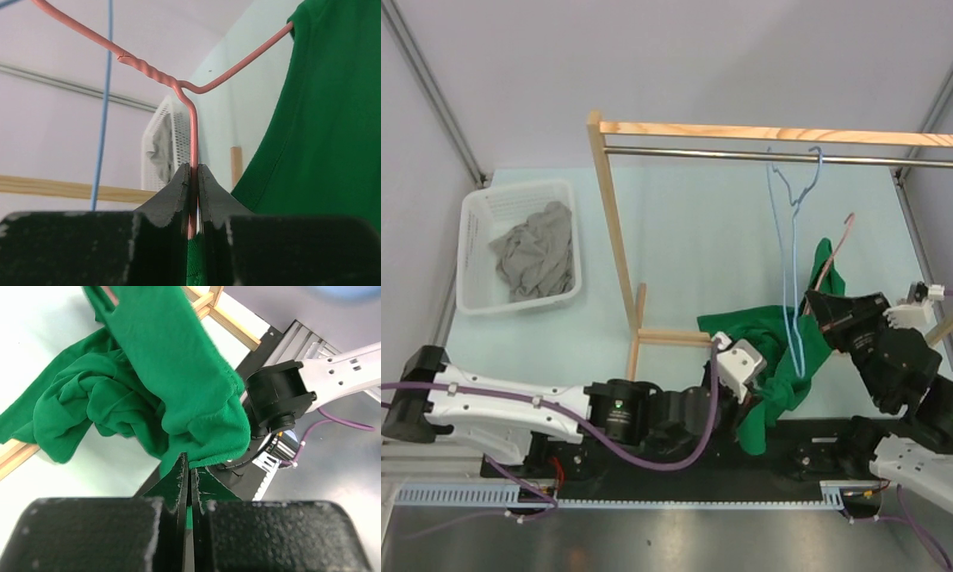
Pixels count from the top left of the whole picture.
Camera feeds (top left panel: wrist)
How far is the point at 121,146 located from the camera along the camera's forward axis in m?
1.007

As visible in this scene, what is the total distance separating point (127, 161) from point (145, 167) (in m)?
0.126

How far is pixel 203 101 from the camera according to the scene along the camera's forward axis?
0.812 metres

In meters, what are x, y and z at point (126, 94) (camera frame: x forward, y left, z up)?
(1.056, 0.272, 0.206)

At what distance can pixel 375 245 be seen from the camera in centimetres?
3.1

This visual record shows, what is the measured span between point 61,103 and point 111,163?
0.977 ft

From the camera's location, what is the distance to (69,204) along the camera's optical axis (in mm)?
831

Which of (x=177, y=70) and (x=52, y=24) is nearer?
(x=52, y=24)

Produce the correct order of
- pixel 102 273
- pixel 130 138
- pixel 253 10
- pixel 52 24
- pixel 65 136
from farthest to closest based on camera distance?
pixel 130 138
pixel 65 136
pixel 52 24
pixel 253 10
pixel 102 273

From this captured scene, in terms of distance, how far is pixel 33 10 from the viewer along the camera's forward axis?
69.3 centimetres

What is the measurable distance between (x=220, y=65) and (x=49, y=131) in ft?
2.104

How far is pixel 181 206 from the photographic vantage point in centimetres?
8.3

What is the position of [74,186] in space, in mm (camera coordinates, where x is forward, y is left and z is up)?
(372, 172, -65)

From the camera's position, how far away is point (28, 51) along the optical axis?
2.712 feet

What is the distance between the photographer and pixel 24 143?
0.834 m

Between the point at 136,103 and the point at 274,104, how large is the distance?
0.715 meters

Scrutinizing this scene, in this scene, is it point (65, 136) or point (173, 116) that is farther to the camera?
point (65, 136)

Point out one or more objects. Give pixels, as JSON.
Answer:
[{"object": "t-shirt", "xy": [333, 115]}, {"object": "pink hanger", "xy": [193, 129]}]
